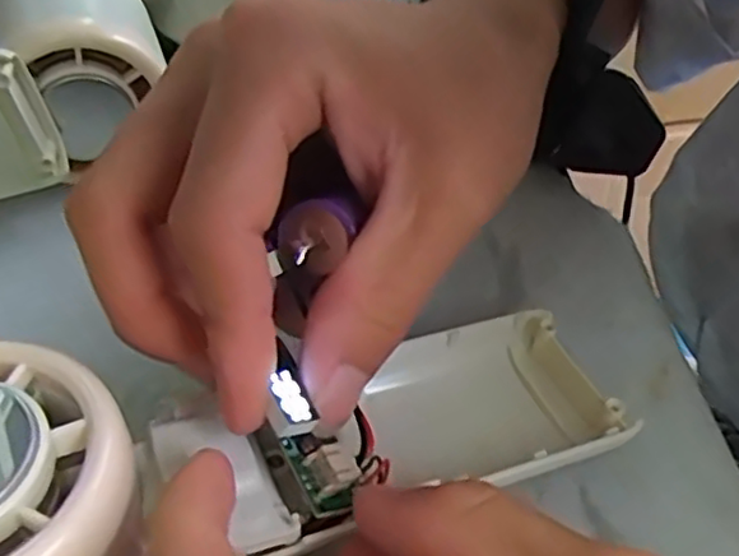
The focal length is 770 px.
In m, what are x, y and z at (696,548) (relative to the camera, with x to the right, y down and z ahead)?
(0.073, 0.061, 0.173)

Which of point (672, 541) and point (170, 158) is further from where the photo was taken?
point (672, 541)

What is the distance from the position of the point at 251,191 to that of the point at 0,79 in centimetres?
10.9

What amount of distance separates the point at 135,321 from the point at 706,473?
0.14 metres

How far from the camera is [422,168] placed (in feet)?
0.52

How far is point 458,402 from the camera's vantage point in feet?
0.63

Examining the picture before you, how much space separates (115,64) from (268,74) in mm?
116

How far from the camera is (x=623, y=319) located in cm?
21.9

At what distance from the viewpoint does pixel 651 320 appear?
0.719ft

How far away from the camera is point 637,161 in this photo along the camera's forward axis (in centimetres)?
24.6

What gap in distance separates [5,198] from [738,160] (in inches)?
10.10

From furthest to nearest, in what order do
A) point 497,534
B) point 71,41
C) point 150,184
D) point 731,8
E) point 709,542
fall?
point 731,8, point 71,41, point 709,542, point 150,184, point 497,534

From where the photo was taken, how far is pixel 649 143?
0.799 feet

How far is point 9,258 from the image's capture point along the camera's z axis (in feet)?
0.77

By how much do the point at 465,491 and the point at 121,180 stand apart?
8.7cm

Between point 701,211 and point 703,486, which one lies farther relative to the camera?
point 701,211

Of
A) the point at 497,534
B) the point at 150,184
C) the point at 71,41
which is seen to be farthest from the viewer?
the point at 71,41

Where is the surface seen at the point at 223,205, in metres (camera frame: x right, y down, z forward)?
(-0.026, -0.013, 0.140)

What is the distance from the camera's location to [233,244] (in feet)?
0.46

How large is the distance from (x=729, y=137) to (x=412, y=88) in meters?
0.19

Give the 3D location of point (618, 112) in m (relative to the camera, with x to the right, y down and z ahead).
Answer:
(0.079, -0.052, 0.244)

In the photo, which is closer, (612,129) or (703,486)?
(703,486)

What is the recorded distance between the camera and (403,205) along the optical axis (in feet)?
0.51
